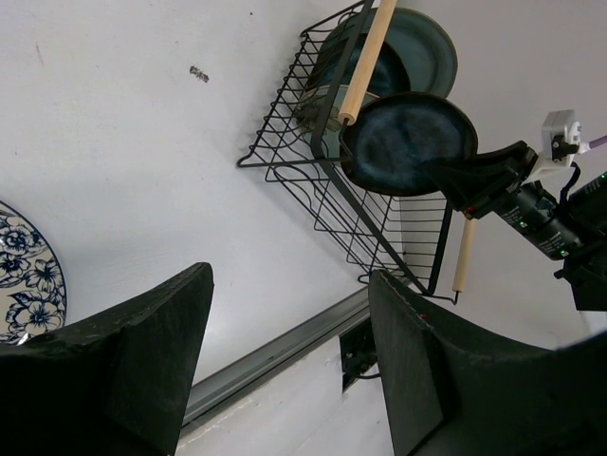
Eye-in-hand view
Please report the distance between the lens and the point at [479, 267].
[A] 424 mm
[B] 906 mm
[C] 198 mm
B
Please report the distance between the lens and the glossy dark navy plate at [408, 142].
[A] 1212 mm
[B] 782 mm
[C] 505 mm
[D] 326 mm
C
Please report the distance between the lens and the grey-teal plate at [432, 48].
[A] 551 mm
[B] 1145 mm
A
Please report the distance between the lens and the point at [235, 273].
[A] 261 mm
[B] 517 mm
B
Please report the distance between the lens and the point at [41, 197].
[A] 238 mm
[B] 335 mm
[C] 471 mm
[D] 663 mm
B
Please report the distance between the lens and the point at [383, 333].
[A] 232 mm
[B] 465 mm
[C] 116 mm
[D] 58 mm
C
